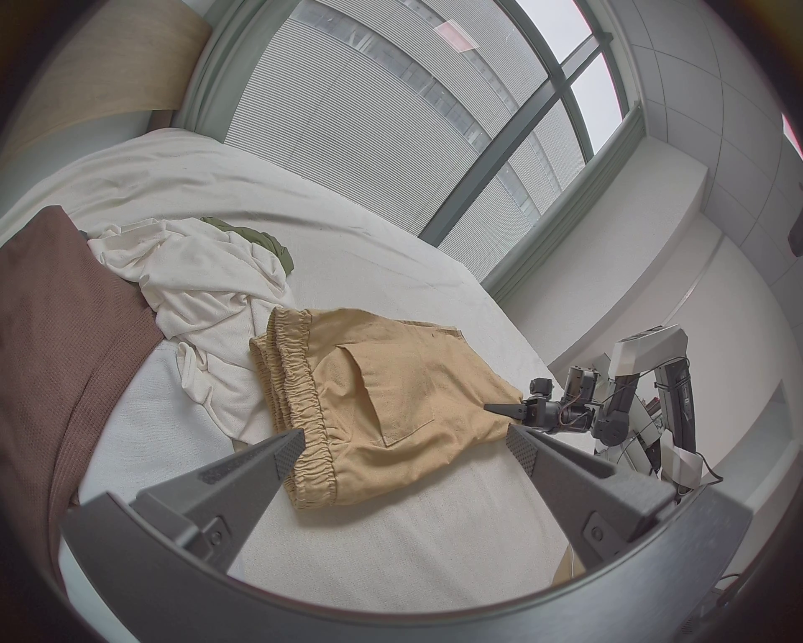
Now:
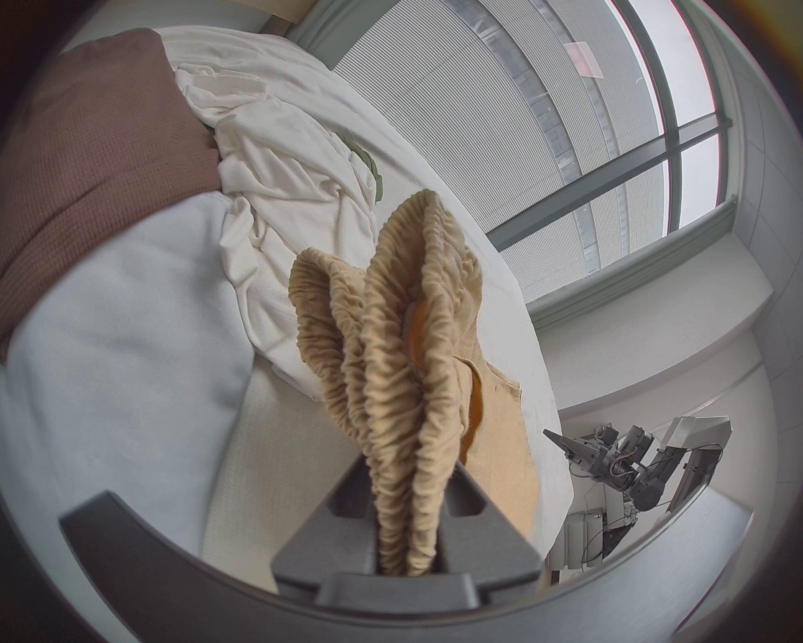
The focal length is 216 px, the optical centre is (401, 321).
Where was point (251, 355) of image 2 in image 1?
[230, 443]
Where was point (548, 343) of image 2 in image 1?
[518, 307]
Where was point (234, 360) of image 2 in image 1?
[221, 449]
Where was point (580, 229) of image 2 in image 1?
[509, 190]
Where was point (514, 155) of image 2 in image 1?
[419, 153]
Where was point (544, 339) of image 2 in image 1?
[512, 304]
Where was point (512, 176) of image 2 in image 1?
[425, 172]
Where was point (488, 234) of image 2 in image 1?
[422, 233]
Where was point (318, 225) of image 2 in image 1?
[240, 334]
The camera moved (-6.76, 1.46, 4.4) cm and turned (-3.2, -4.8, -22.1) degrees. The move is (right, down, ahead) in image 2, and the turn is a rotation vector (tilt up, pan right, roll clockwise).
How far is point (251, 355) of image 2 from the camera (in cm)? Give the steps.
In image 1: (230, 443)
Lens distortion: too large to triangulate
Depth by eye ≈ 9.9 cm
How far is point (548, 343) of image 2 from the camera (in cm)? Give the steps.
In image 1: (518, 307)
Lens distortion: too large to triangulate
Depth by eye ≈ 178.7 cm
